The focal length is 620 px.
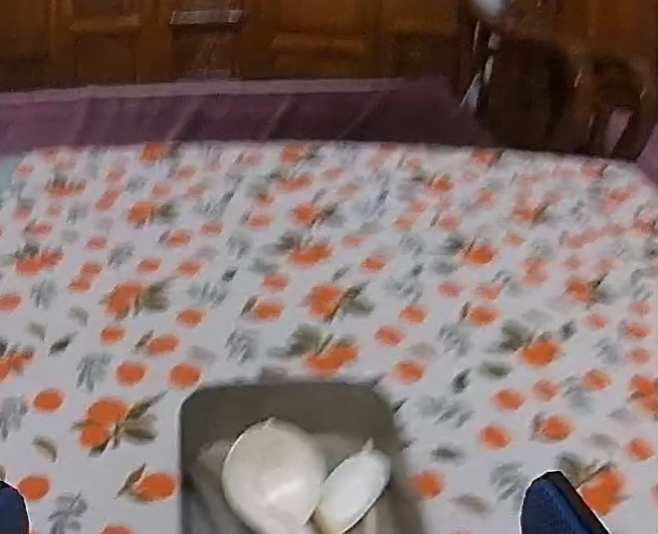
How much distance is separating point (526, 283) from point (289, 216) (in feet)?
0.79

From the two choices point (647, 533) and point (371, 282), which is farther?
point (371, 282)

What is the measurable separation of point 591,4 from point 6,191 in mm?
1372

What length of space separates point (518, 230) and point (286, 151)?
293 millimetres

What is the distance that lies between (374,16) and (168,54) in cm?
46.0

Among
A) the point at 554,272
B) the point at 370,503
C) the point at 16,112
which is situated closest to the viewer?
the point at 370,503

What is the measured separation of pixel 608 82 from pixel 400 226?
0.60 metres

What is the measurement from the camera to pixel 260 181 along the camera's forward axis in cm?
67.4

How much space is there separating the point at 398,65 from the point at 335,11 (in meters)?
0.19

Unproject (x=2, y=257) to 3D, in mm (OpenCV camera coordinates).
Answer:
(-303, -13, 520)

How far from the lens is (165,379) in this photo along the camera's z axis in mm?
415

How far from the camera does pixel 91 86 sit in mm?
1234

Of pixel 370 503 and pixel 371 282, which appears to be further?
pixel 371 282

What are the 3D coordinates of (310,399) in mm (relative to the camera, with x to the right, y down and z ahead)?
(-10, 80, 365)

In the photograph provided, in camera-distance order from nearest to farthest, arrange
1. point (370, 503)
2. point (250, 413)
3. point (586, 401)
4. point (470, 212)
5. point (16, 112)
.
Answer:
point (370, 503) < point (250, 413) < point (586, 401) < point (470, 212) < point (16, 112)

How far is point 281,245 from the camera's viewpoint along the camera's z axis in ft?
1.87

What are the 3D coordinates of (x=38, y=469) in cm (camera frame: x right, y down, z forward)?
(-18.0, 12.5, 34.0)

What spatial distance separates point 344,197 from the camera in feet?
2.16

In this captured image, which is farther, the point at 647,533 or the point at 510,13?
the point at 510,13

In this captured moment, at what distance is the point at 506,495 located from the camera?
0.36 metres

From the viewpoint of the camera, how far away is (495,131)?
1.15 m

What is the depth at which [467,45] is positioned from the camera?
130.9cm

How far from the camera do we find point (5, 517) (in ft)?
0.30
